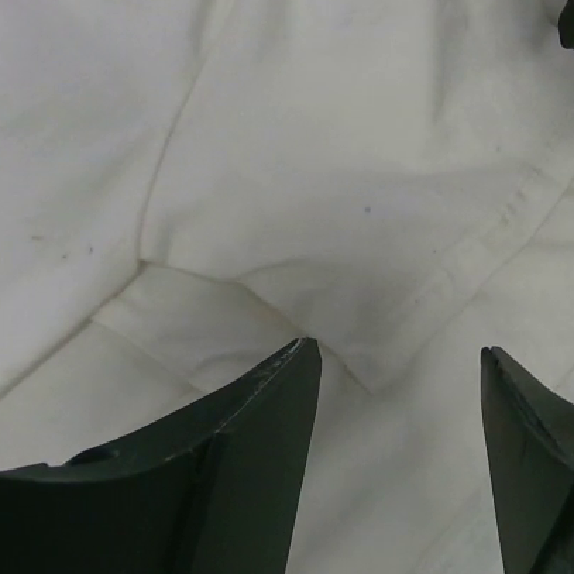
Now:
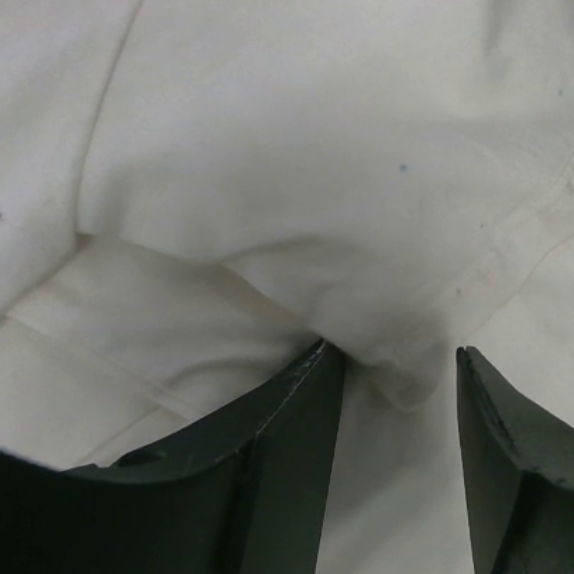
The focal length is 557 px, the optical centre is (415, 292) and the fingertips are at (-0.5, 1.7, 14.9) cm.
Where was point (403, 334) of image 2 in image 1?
[373, 334]
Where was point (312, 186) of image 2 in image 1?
[300, 224]
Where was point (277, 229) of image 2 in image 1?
[276, 255]
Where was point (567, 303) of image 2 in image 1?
[514, 313]
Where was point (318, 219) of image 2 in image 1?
[305, 247]
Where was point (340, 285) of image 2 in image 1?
[322, 296]
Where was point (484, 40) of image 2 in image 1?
[431, 113]
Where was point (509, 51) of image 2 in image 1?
[452, 120]
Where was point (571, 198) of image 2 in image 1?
[506, 229]
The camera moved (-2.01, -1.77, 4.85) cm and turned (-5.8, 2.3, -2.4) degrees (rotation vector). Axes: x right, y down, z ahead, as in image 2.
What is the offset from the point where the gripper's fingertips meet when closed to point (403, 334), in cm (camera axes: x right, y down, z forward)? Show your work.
Match in image 1: (373, 334)
Lens distortion: small
With the camera's turn undone = (373, 334) rotated by (5.8, -2.3, 2.4) degrees = (350, 275)
Shift in y = 275 - 334 = -59 px
Pixels from centre = 275 - 292 = -17 px
Depth = (focal length * move down - pixels from centre * move ahead) / shift = (557 * (-1.77) - (-17) * 4.85) / (-59) = (-985.89 - (-82.45)) / (-59) = -903.44 / (-59) = 15.3 cm
Right of the camera = (x - centre x) * depth / focal length = (403 - 415) * 15.3 / 557 = -0.3 cm
Down from the camera = (y - centre y) * depth / focal length = (334 - 292) * 15.3 / 557 = 1.2 cm
From the fingertips = (right, down, depth) - fingertips = (-0.3, 1.2, 15.3) - (-0.5, 1.7, 14.9) = (0.2, -0.5, 0.4) cm
Would closing now pinch that exact spot? maybe
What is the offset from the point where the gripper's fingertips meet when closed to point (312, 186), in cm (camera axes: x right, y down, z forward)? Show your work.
Match in image 1: (300, 224)
Lens distortion: small
With the camera's turn undone = (300, 224) rotated by (5.8, -2.3, 2.4) degrees = (278, 160)
Shift in x = 278 - 312 = -34 px
Pixels from centre = 278 - 415 = -137 px
Depth = (focal length * move right - pixels from centre * move ahead) / shift = (557 * (-2.01) - (-137) * 4.85) / (-34) = (-1119.57 - (-664.45)) / (-34) = -455.12 / (-34) = 13.4 cm
Right of the camera = (x - centre x) * depth / focal length = (312 - 415) * 13.4 / 557 = -2.5 cm
Down from the camera = (y - centre y) * depth / focal length = (186 - 292) * 13.4 / 557 = -2.6 cm
From the fingertips = (right, down, depth) - fingertips = (-2.5, -2.6, 13.4) - (-0.5, 1.7, 14.9) = (-2.0, -4.3, -1.5) cm
Would closing now pinch that exact spot? no
